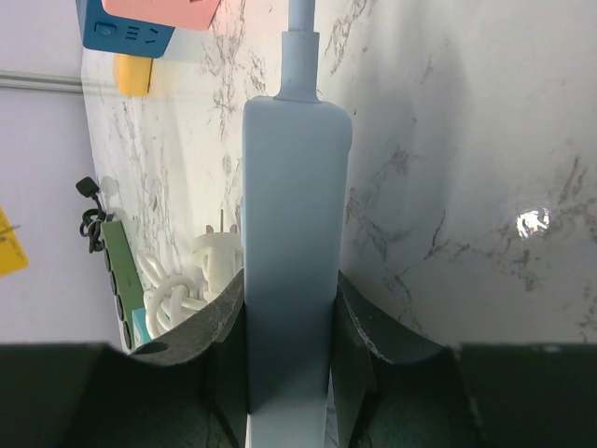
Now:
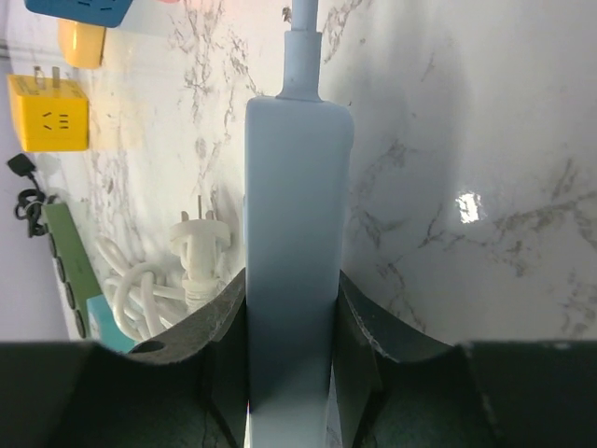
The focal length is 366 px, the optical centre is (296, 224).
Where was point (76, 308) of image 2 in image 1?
[124, 319]
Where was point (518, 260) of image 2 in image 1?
[526, 272]
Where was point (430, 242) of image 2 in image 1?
[435, 253]
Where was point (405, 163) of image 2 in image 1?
[408, 170]
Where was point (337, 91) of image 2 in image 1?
[343, 102]
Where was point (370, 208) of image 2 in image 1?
[376, 218]
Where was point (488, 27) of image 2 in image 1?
[483, 23]
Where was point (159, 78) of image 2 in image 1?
[193, 101]
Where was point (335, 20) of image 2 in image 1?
[339, 31]
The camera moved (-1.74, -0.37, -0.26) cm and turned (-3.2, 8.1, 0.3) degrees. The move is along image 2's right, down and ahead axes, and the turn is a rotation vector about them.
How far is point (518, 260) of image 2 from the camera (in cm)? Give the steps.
Same point in image 1: (526, 272)
Lens distortion: small
With the camera's turn undone = (526, 272) rotated by (3.2, -8.1, -0.3) degrees = (458, 248)
Shift in x = 458 − 518 = -60 px
Pixels from centre = 458 − 296 = 162 px
Depth = (focal length × move right − pixels from centre × move ahead) ÷ shift = (366 × (-1.74) − 162 × (-0.26)) ÷ (-60) = (-636.84 − (-42.12)) ÷ (-60) = -594.72 ÷ (-60) = 9.9 cm
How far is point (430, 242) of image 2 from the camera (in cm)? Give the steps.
Same point in image 1: (435, 253)
Lens distortion: small
With the camera's turn undone = (435, 253) rotated by (3.2, -8.1, -0.3) degrees = (378, 231)
Shift in x = 378 − 430 = -52 px
Pixels from centre = 378 − 296 = 82 px
Depth = (focal length × move right − pixels from centre × move ahead) ÷ shift = (366 × (-1.74) − 82 × (-0.26)) ÷ (-52) = (-636.84 − (-21.32)) ÷ (-52) = -615.52 ÷ (-52) = 11.8 cm
